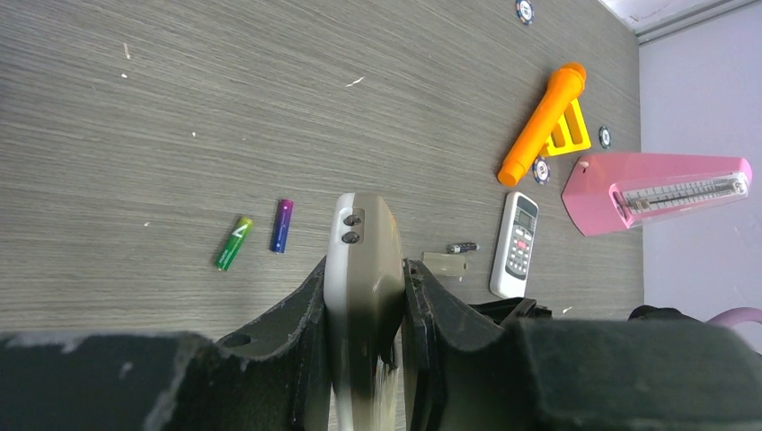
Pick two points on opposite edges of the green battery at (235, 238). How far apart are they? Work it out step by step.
Real size ≈ 4.3 cm
Edge pixels: (219, 269), (248, 217)
Size in pixels = √((248 − 219)² + (269 − 217)²) = 60 px
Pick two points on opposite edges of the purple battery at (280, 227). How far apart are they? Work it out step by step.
Real size ≈ 4.4 cm
Edge pixels: (276, 252), (286, 198)
Size in pixels = √((286 − 276)² + (252 − 198)²) = 55 px
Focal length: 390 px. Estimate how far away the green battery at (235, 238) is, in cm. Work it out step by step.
Depth = focal length × real size / size in pixels = 390 × 4.3 / 60 = 27.9 cm
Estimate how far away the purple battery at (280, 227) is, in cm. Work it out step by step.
Depth = focal length × real size / size in pixels = 390 × 4.4 / 55 = 31.2 cm
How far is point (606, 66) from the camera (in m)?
0.71
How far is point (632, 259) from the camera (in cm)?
71.8
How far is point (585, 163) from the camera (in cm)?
59.7
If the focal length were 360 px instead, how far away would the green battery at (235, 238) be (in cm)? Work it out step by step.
Depth = focal length × real size / size in pixels = 360 × 4.3 / 60 = 25.8 cm
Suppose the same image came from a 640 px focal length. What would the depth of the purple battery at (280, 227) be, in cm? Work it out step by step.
Depth = focal length × real size / size in pixels = 640 × 4.4 / 55 = 51.2 cm
